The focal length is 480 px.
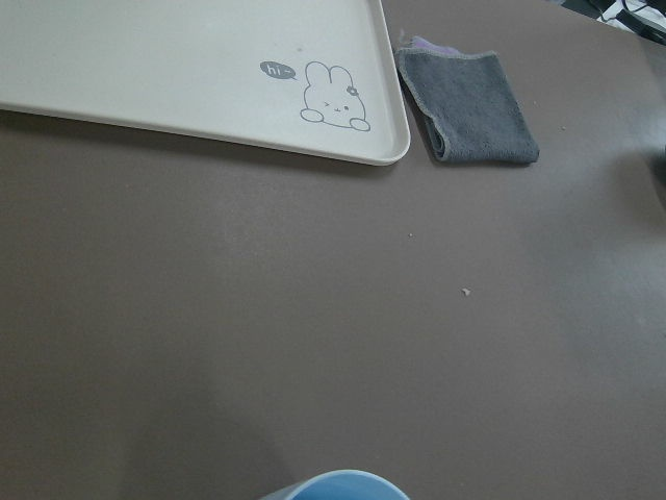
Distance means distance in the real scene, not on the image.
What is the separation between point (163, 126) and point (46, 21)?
0.336ft

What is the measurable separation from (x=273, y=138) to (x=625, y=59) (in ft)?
1.834

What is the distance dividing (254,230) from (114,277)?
87mm

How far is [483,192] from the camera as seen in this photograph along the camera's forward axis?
1.363 feet

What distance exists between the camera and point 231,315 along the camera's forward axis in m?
0.279

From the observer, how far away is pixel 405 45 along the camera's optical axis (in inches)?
17.39

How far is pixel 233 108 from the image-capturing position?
0.337 metres

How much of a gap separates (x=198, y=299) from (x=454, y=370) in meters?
0.176

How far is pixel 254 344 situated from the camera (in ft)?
0.912

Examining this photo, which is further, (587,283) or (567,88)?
(567,88)

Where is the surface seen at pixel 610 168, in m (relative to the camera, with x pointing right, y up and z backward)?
(0.296, 0.090, -0.517)

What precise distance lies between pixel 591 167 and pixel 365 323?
339 mm

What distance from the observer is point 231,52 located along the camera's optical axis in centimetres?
35.7

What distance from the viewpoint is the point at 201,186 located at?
0.999 feet

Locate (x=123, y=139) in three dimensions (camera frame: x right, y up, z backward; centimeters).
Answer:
(-12.8, 6.9, -29.5)

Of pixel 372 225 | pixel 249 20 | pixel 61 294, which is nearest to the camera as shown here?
pixel 61 294

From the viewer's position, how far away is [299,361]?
28.5 centimetres

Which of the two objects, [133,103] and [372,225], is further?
[372,225]

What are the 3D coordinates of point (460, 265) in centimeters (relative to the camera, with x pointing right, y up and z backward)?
(9.7, -0.9, -37.0)

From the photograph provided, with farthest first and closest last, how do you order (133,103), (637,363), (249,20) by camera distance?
(637,363) → (249,20) → (133,103)

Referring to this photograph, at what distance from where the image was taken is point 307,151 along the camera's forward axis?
1.122ft

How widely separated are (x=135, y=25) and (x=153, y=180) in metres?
0.122

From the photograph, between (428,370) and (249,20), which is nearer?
(428,370)
